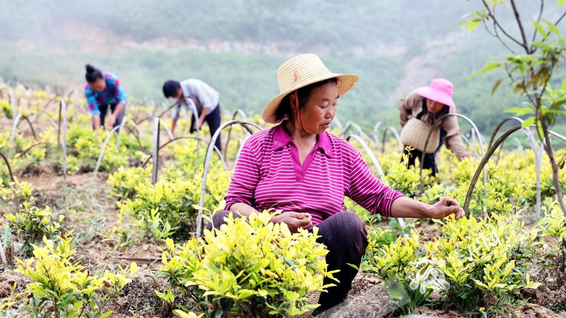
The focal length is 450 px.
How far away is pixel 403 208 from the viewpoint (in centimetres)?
204

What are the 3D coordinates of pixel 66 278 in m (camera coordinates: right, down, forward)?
(-0.75, 0.42, 1.56)

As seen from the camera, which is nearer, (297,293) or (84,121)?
(297,293)

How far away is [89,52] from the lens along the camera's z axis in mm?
34062

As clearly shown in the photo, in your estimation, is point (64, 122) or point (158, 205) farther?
point (64, 122)

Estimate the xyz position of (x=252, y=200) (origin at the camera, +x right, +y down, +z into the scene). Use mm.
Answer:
(-139, 190, 2068)

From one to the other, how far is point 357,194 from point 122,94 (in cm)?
468

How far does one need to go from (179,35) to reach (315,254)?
1581 inches

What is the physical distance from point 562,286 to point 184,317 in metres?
1.75

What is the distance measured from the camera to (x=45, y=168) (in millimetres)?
5102

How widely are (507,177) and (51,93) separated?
42.8 ft

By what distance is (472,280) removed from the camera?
184 cm

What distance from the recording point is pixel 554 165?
50.5 inches

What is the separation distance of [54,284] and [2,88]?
10.7 m

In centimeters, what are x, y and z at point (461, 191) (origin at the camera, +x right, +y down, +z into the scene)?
(124, 23, 311)

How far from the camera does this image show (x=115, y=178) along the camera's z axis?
148 inches

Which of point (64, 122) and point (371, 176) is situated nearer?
point (371, 176)

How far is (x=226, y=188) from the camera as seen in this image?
307 cm

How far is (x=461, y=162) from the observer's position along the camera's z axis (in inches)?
140

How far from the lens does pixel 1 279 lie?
231 cm

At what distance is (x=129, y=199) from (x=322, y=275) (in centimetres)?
175

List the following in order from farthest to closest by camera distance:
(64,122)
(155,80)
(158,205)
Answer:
(155,80)
(64,122)
(158,205)

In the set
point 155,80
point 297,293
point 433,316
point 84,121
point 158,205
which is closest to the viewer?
point 297,293
